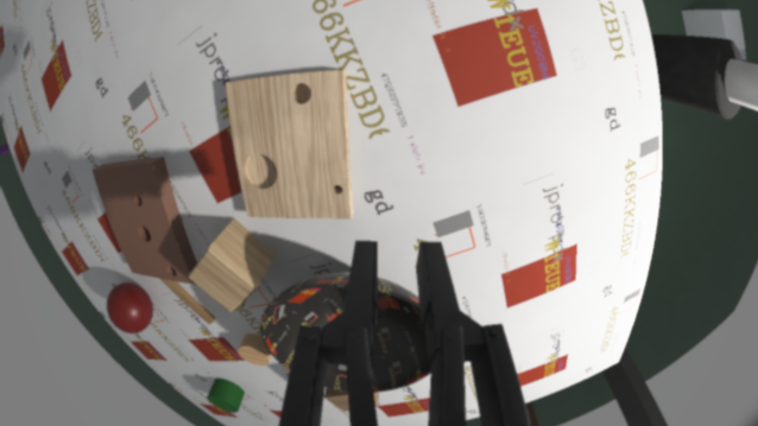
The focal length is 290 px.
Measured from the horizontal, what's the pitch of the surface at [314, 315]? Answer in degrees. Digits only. 41
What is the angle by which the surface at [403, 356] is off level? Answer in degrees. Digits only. 52
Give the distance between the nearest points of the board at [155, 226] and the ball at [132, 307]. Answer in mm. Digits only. 22
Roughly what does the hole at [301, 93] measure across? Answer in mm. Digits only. 14
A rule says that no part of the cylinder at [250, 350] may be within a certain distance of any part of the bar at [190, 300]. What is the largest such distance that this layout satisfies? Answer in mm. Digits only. 41
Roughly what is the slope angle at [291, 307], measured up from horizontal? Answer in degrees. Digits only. 49
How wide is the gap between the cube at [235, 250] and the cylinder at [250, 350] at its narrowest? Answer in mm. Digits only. 92
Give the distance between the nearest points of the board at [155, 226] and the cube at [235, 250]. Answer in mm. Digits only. 28
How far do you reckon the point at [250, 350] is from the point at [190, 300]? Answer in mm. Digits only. 89
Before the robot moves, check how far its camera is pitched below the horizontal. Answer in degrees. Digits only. 62
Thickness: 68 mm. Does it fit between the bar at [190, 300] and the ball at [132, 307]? No.
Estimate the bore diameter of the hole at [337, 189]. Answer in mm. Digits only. 7
